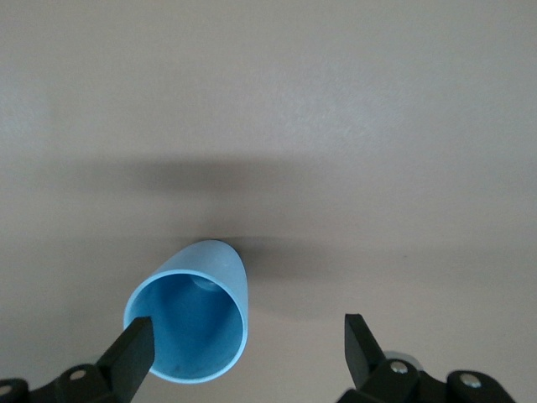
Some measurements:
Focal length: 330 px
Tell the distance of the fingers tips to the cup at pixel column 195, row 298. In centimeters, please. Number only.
13.6

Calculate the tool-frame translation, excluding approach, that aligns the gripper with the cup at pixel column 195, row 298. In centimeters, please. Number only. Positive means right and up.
[-5.5, -3.8]

